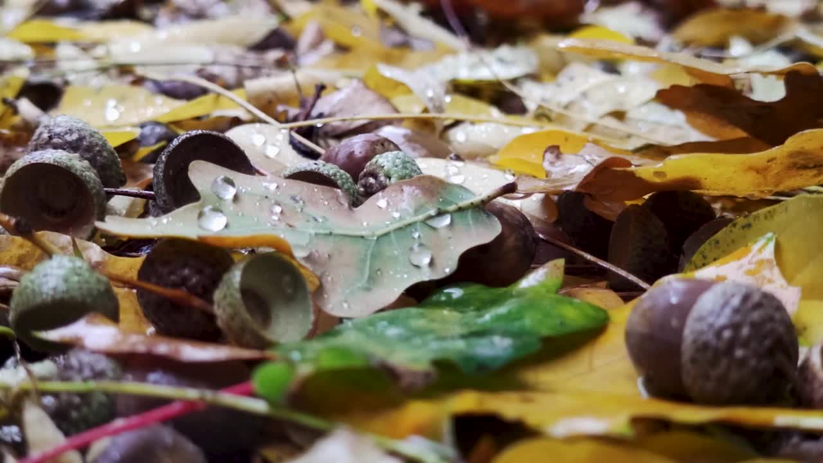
I need the width of the shiny acorn at pixel (713, 343). (in millimeters)

16

Next: the shiny acorn at pixel (713, 343) or the yellow leaf at pixel (663, 56), which is closer to the camera?

shiny acorn

I need the length of the shiny acorn at pixel (713, 343). (in millimeters)

22

Estimate the real-world distance between the yellow leaf at pixel (663, 56) and the green leaf at pixel (334, 230). (in millimeters)

86

